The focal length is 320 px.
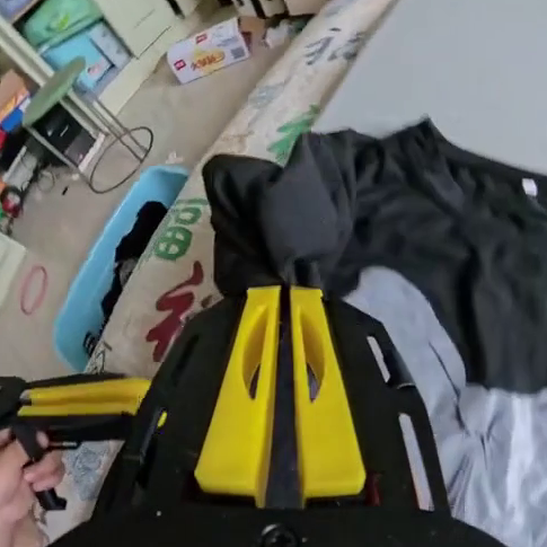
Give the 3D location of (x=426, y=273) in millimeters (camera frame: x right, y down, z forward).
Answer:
(114, -1, 220)

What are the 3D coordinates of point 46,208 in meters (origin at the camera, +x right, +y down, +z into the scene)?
(-1.284, -0.388, 1.520)

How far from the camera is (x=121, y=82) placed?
155.6 centimetres

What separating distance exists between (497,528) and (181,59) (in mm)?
1815

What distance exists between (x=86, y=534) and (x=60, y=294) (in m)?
1.43

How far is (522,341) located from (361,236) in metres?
0.15

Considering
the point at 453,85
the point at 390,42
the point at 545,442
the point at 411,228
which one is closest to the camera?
the point at 545,442

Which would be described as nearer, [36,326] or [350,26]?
[350,26]

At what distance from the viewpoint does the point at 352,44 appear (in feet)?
1.36

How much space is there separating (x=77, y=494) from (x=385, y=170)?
0.45 meters

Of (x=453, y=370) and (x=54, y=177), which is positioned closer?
(x=453, y=370)

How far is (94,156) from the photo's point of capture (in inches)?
58.86

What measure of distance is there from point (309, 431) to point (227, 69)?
1.69 m

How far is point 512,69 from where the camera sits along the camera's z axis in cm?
27.9

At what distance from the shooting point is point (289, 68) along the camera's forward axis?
0.45 metres

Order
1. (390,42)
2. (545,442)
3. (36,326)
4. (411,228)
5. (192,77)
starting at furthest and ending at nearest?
1. (192,77)
2. (36,326)
3. (390,42)
4. (411,228)
5. (545,442)

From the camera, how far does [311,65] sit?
0.43 meters

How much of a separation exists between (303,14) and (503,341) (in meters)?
1.60

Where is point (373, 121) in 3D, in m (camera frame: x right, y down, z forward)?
(0.105, -0.163, 0.307)

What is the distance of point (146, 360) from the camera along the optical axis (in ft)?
0.96

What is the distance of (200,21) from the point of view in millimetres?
1731

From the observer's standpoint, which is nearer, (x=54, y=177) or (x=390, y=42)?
(x=390, y=42)

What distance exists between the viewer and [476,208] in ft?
0.73
